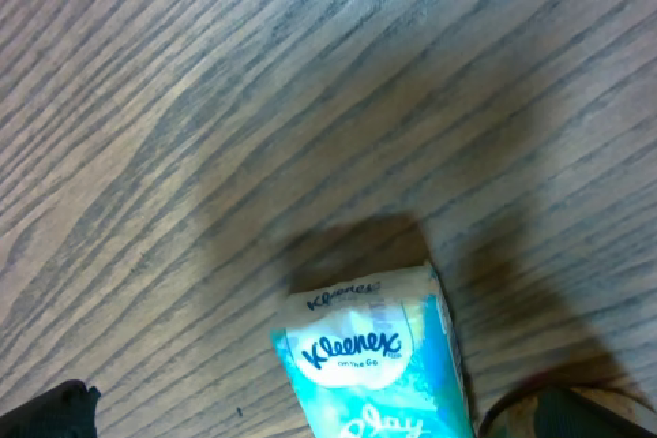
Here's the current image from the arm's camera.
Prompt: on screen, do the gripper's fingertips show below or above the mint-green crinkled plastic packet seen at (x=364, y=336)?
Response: below

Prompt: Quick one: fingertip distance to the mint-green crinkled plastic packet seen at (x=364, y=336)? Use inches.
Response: 1.4 in

